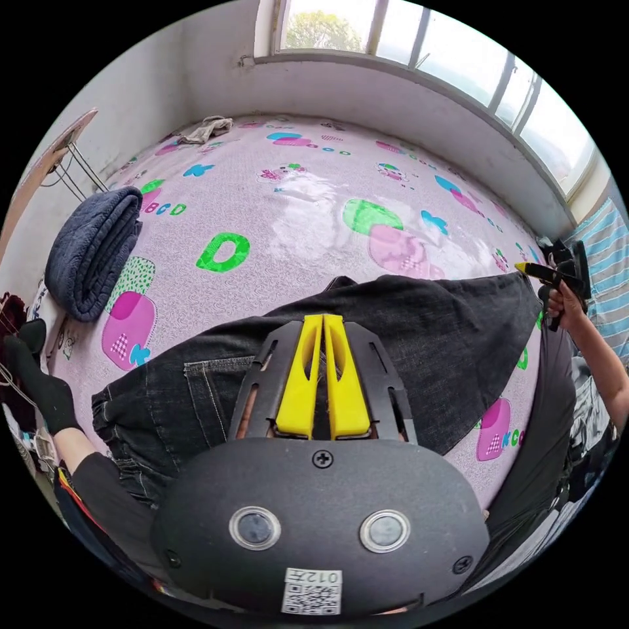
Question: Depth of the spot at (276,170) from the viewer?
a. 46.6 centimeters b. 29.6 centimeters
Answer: b

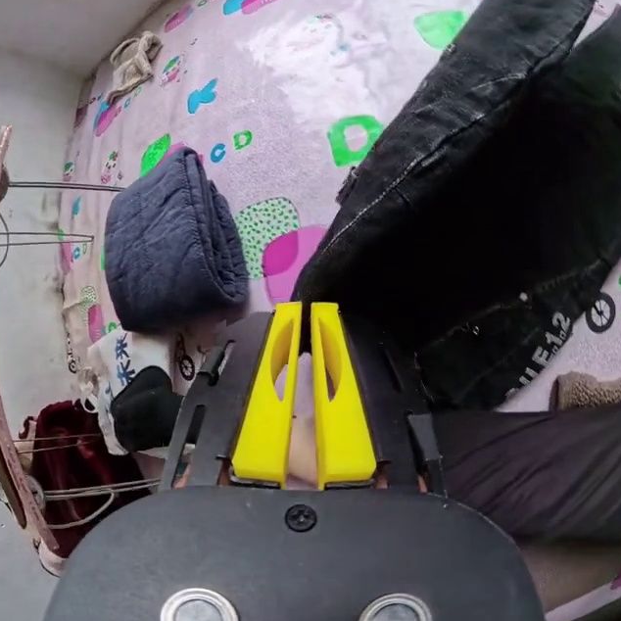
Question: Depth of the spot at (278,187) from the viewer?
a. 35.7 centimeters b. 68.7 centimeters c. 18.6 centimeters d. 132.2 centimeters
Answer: a

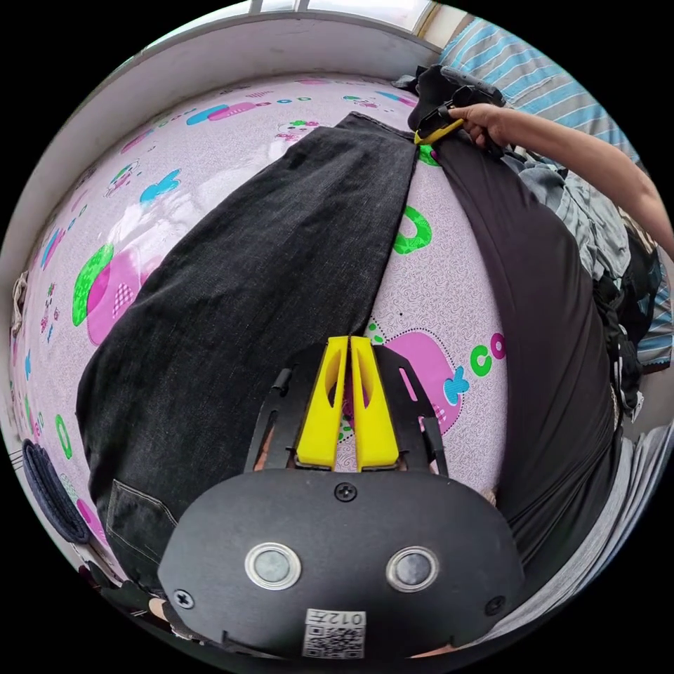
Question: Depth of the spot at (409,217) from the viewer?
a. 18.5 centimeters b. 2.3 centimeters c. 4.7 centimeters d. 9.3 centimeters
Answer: a

